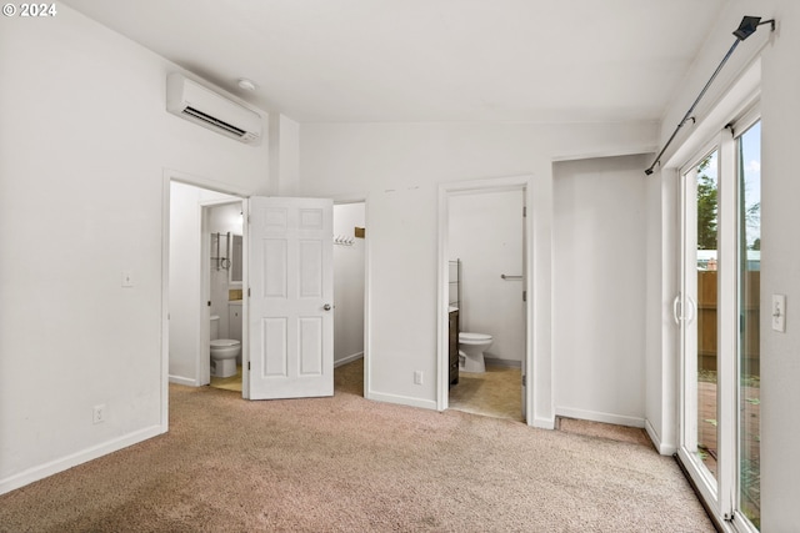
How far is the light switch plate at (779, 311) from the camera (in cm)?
133.3
